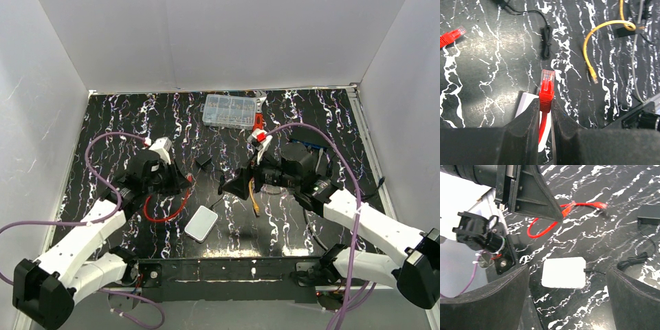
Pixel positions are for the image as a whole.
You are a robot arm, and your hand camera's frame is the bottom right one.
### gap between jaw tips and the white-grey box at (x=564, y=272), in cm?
approx. 20.6 cm

